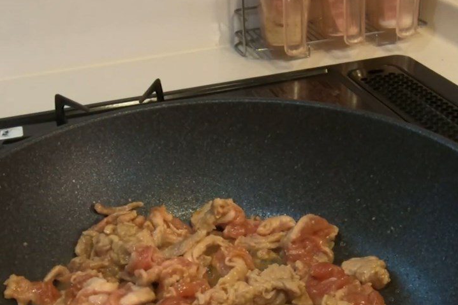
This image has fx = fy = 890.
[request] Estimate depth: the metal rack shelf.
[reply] It's roughly 105.2 centimeters from the lens.
